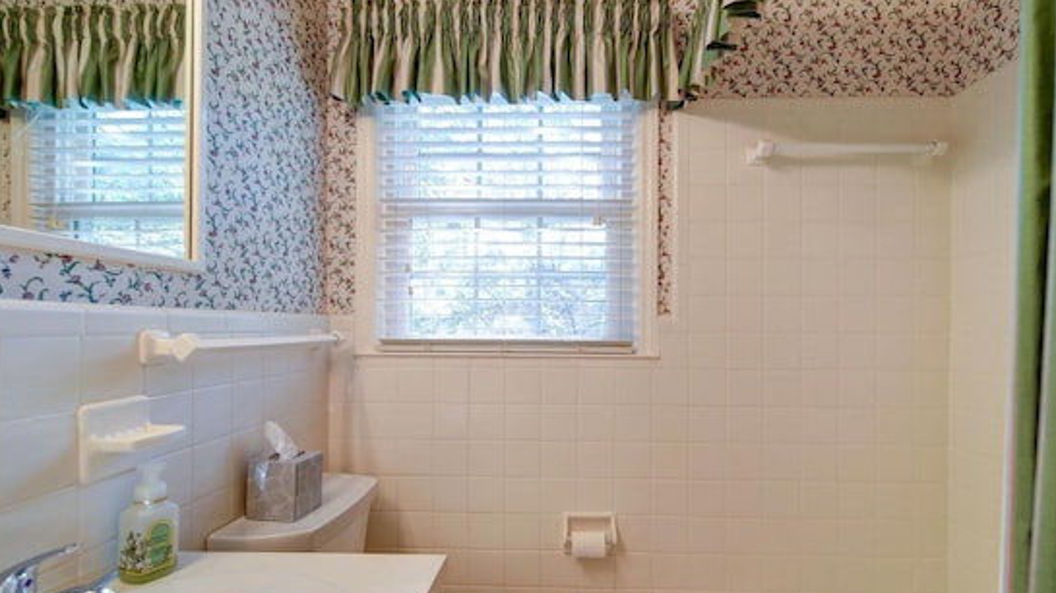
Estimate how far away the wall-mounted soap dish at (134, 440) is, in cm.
78.2
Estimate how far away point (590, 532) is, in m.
1.564
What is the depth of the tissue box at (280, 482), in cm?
112.8
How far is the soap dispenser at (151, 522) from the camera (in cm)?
79.7
